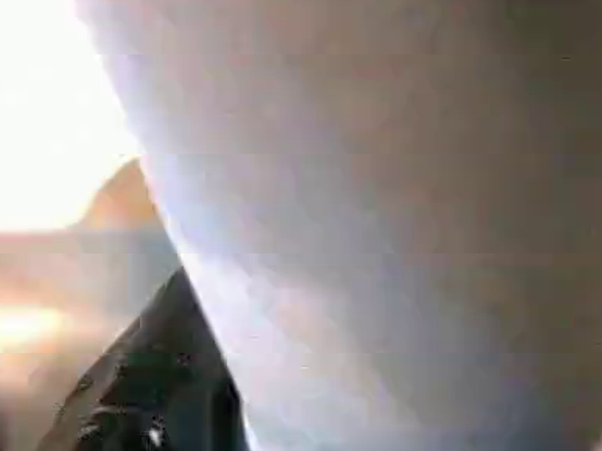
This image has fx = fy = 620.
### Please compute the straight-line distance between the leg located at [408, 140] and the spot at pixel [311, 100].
Around 0.7 centimeters, point to point.

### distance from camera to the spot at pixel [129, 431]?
7.0 centimeters, roughly.

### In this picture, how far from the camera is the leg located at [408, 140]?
Its depth is about 4.3 centimeters.

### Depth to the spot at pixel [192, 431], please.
7.4 centimeters.

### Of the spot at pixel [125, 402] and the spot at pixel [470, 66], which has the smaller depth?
Pretty sure it's the spot at pixel [470, 66].

